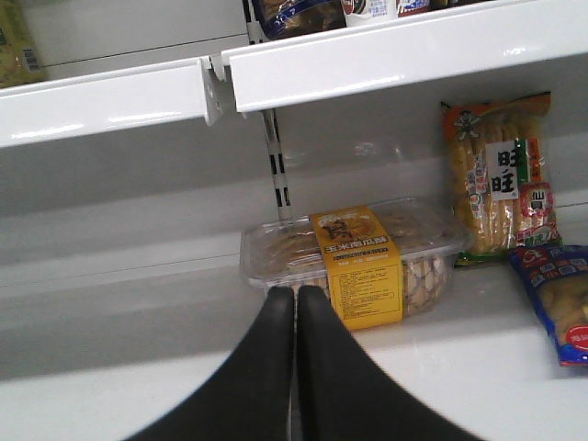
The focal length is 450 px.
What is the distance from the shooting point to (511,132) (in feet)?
1.82

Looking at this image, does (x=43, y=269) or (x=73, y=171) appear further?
(x=43, y=269)

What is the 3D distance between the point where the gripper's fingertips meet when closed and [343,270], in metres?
0.32

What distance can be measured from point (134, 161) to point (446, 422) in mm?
620

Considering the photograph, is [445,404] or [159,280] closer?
[445,404]

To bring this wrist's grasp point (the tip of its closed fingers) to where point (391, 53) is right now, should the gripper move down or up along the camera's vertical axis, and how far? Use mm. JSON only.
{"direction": "up", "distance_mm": 103}

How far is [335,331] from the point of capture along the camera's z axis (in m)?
0.09

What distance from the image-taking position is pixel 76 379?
493 millimetres

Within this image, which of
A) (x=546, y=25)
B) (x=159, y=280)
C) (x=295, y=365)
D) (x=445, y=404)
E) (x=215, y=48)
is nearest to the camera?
(x=295, y=365)

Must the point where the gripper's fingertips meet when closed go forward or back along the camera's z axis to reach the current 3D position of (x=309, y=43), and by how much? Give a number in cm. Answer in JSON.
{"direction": "forward", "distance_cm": 10.0}

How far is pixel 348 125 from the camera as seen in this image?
1.987 feet

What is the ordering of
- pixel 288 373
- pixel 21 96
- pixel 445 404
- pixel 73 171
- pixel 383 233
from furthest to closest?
1. pixel 73 171
2. pixel 383 233
3. pixel 445 404
4. pixel 21 96
5. pixel 288 373

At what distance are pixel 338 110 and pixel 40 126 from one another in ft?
1.33

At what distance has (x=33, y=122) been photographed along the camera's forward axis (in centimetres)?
25.2

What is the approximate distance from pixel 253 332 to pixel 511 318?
1.459 ft

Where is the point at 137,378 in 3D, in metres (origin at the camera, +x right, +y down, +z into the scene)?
(-0.164, 0.180, 0.477)

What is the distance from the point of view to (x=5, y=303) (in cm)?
70.3

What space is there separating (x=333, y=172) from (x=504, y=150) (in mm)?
215

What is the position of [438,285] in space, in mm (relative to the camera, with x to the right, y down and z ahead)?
(149, 83, 474)

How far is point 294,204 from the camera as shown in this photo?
65.0cm

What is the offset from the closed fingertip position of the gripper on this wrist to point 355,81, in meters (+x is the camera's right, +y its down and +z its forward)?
(0.029, -0.090, 0.102)

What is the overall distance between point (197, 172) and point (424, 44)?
18.10 inches

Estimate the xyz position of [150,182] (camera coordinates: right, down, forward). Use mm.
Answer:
(-202, -32, 639)

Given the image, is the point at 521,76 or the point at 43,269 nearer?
the point at 521,76

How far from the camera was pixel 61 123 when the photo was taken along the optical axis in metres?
0.25

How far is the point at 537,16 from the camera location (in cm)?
21.7

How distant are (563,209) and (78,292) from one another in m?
0.71
